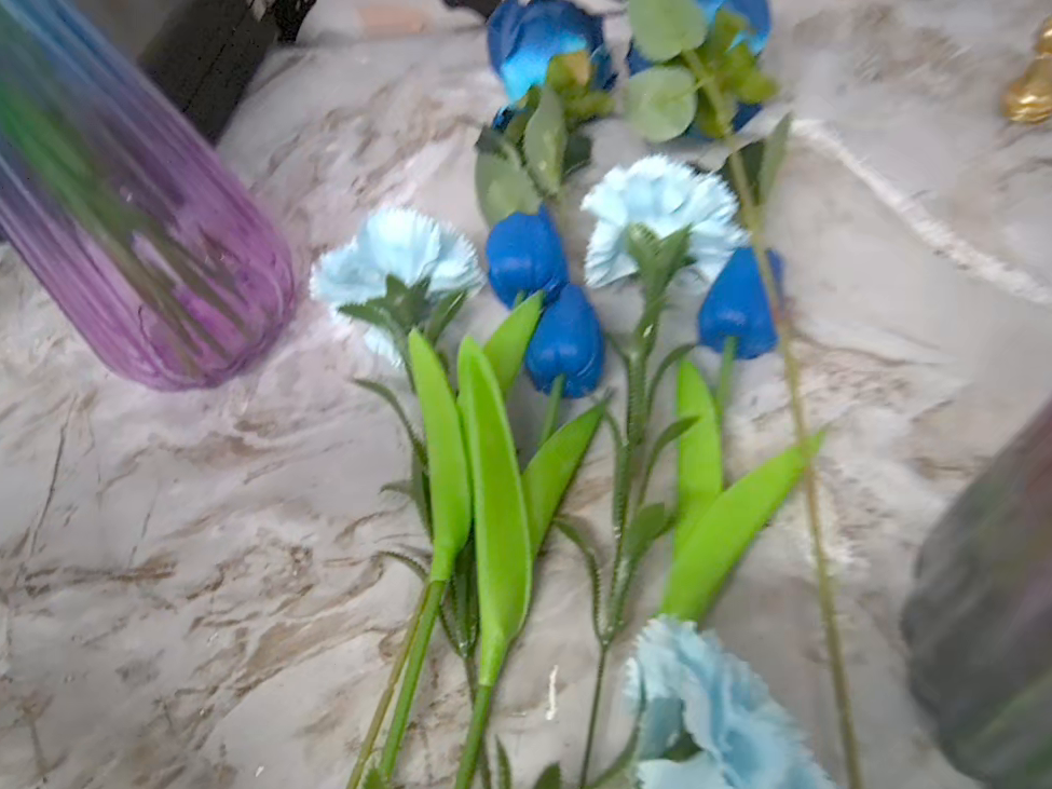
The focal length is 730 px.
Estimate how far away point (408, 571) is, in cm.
29.0
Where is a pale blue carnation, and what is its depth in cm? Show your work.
Position in the image: (653, 193)
Edge pixels: (596, 221), (736, 217)
Size in the image = √((736 - 596)² + (221 - 217)²) = 140 px
Real size ≈ 5.6 cm
Depth = focal length × real size / size in the image = 730 × 5.6 / 140 = 29.2 cm
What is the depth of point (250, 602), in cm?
29.8
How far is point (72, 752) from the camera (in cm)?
28.2
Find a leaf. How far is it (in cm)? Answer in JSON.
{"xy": [667, 17], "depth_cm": 32.9}
